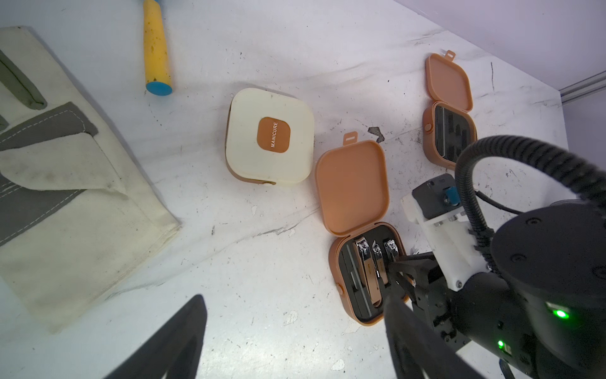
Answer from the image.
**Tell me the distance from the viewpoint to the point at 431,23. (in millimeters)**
Approx. 444 mm.

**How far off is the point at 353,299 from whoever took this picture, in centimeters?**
Approx. 27.2 cm.

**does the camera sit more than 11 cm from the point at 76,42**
Yes.

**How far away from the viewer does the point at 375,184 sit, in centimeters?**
Approx. 29.9 cm.

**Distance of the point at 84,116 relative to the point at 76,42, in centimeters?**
Approx. 8.6 cm.

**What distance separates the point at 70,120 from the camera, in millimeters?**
Approx. 212 mm.

